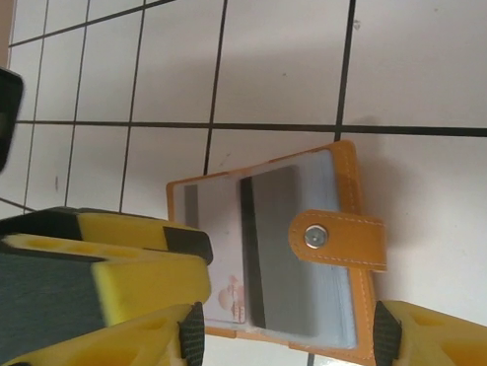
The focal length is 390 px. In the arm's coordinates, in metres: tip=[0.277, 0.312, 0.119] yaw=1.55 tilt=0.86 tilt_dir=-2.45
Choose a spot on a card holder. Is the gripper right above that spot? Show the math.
Card holder: at (353, 245)
Spot straight below the gripper: (428, 279)
Offset right in the picture ≈ -0.019 m
Offset up in the picture ≈ 0.017 m
Picture right, in the arm's axes = (cos(yaw), sin(yaw)) = (cos(1.55), sin(1.55)) = (0.021, 1.000)
Picture up, in the arm's axes = (-sin(yaw), cos(yaw)) = (-1.000, 0.021)
Move = offset right × picture right + offset up × picture up = -0.019 × (0.021, 1.000) + 0.017 × (-1.000, 0.021) = (-0.017, -0.019) m
Target = tip + move = (0.277, 0.312) + (-0.017, -0.019) = (0.260, 0.293) m
Length of the move = √((-0.017)² + (-0.019)²) = 0.025 m
Lined up (within 0.02 m)? 0.025 ≥ 0.02, so no
